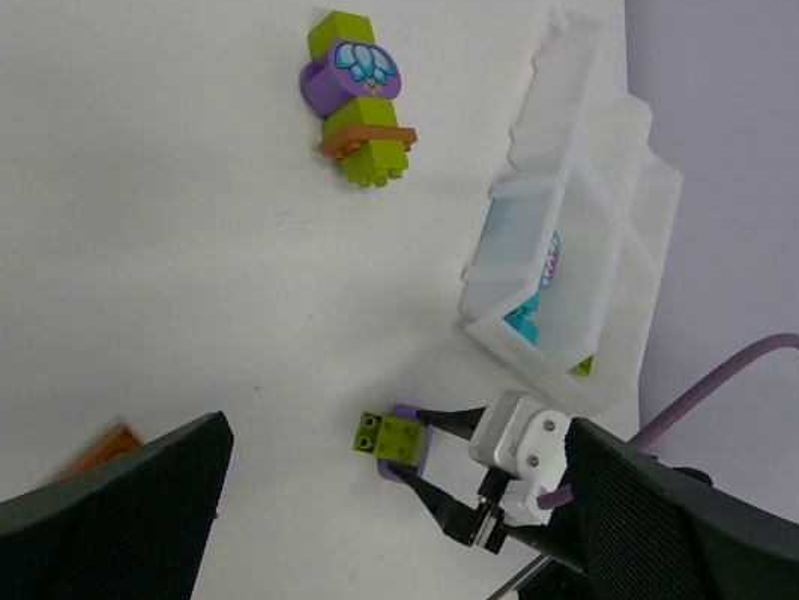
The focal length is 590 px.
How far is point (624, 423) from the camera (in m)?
0.81
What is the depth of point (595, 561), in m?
0.12
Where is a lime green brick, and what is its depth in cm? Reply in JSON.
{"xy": [341, 26], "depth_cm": 37.5}
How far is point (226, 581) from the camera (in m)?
0.38
